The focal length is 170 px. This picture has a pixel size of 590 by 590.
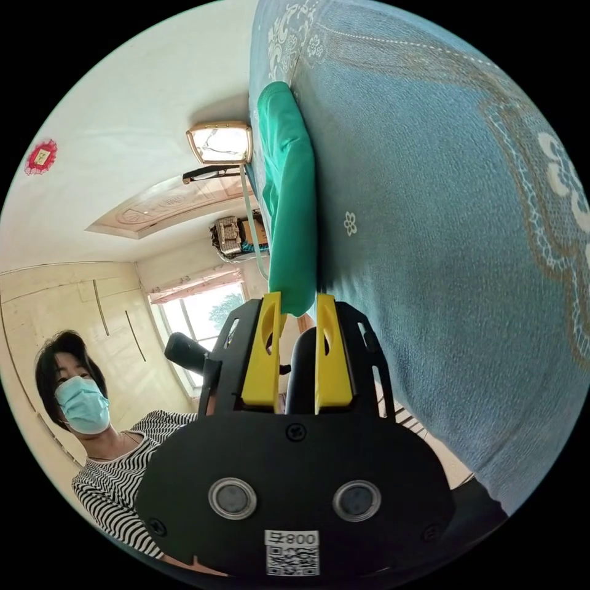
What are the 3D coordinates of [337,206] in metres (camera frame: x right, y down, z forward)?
(0.043, -0.098, 0.165)

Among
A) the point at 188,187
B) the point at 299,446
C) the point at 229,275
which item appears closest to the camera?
the point at 299,446

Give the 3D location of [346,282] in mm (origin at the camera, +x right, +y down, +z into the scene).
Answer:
(55, -19, 185)

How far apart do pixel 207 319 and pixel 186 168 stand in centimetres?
340.2

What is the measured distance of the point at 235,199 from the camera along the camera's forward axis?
209.6 cm

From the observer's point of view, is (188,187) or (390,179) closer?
(390,179)

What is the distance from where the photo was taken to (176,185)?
1.208 meters

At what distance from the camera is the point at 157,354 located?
10.542 feet

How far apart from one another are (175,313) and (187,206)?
9.354 feet

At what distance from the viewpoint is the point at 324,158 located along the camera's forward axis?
156 millimetres

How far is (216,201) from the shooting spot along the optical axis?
77.69 inches

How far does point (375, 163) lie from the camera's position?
92mm

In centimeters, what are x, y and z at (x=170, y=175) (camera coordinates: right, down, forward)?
(-102.5, -100.2, 94.8)

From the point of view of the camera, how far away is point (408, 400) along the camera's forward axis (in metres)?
0.108

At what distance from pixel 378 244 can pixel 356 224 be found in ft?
0.113

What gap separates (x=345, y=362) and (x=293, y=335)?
3.783 metres

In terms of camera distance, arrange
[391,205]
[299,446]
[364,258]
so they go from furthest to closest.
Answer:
1. [364,258]
2. [391,205]
3. [299,446]

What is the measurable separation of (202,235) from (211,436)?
361.4cm

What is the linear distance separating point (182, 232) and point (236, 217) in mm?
992

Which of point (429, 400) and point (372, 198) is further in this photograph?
point (372, 198)

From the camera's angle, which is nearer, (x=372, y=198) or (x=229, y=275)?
(x=372, y=198)

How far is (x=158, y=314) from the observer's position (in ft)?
11.332

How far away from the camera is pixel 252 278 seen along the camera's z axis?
11.384ft
